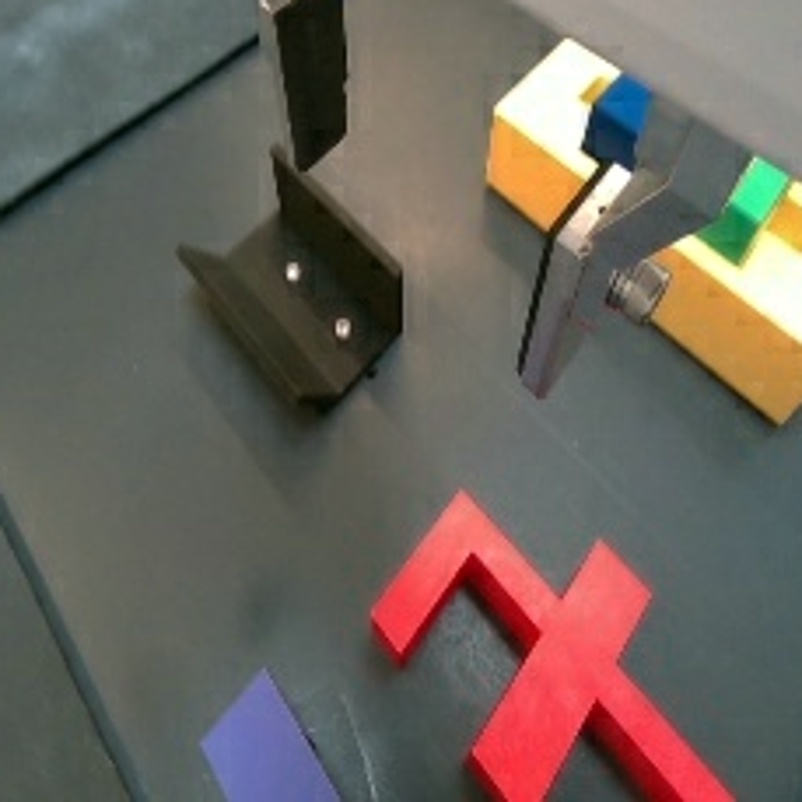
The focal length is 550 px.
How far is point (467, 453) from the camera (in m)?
0.329
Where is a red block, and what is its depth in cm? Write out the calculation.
Position in the image: (569, 677)
Edge pixels: (487, 721), (644, 609)
Apparent span = sqrt((644 - 487)^2 + (721 - 609)^2) = 193 px
Real span: about 8.6 cm
Depth = focal length * real span / apparent span = 550 * 8.6 / 193 = 24.5 cm
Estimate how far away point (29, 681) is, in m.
0.256
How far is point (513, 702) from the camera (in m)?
0.244
